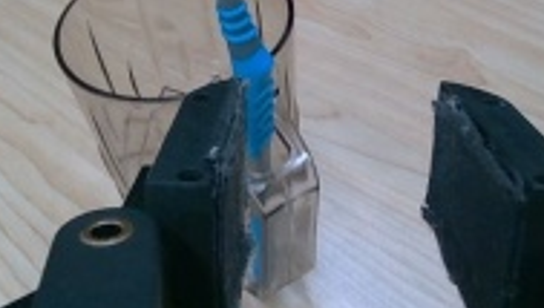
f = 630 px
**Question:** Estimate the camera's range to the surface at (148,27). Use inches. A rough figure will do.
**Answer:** ~10 inches

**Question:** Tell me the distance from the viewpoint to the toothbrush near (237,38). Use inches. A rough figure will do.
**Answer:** ~6 inches

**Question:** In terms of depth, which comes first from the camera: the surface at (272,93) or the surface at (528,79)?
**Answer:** the surface at (272,93)

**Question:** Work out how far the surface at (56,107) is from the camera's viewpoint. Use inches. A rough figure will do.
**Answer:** ~13 inches

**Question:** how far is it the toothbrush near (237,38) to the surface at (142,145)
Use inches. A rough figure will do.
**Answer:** ~2 inches

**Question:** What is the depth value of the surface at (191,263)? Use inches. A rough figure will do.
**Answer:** ~3 inches

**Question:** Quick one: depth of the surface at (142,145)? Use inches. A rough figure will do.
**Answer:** ~8 inches

